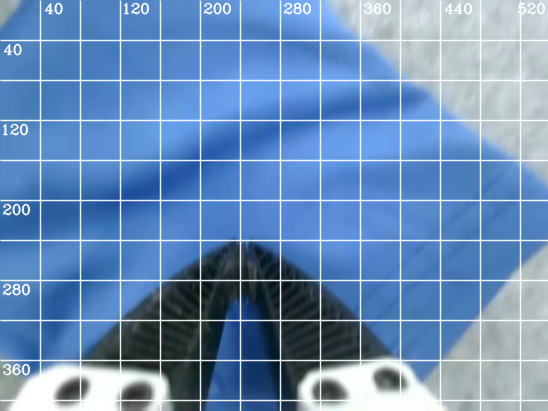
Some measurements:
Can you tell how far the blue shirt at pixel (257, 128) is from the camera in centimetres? The camera is 13.8 cm from the blue shirt at pixel (257, 128).
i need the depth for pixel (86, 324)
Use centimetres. It's roughly 14.3 cm from the lens.
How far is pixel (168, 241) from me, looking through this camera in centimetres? Somewhere near 14.2 cm.
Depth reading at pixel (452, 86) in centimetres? I'd say 14.6 cm.
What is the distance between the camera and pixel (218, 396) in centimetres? 15.1 cm, roughly.
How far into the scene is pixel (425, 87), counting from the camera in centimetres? It's roughly 14.5 cm from the lens.
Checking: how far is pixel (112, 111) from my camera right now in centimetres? I'd estimate 13.3 cm.
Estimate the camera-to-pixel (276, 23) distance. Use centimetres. The camera is 13.2 cm from pixel (276, 23).
